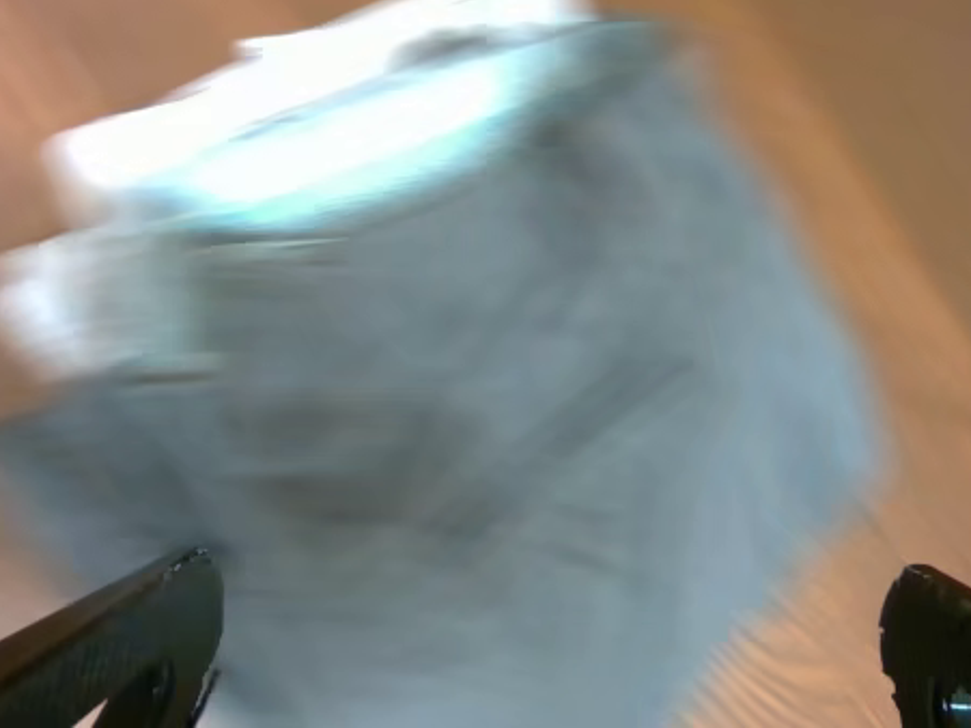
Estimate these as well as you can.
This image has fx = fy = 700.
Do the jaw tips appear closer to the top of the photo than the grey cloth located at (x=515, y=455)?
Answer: No
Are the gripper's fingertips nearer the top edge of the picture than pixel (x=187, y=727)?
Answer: Yes
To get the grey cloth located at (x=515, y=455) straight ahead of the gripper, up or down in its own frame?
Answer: down
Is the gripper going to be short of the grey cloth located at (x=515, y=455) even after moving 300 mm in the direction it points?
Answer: No
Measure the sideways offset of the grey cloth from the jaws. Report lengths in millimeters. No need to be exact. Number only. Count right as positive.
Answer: -19
